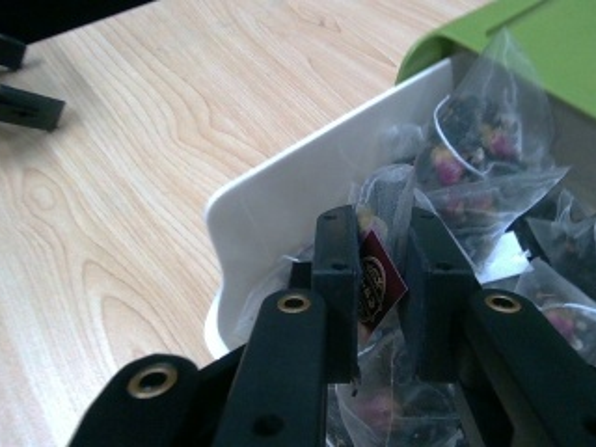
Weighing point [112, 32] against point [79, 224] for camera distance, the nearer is point [79, 224].
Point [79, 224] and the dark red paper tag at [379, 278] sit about 9.1 inches from each other.
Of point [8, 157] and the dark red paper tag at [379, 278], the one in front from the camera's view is the dark red paper tag at [379, 278].
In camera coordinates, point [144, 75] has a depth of 13.8 inches.
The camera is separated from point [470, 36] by 5.5 inches.
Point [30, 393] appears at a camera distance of 8.1 inches.
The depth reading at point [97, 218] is 10.5 inches.
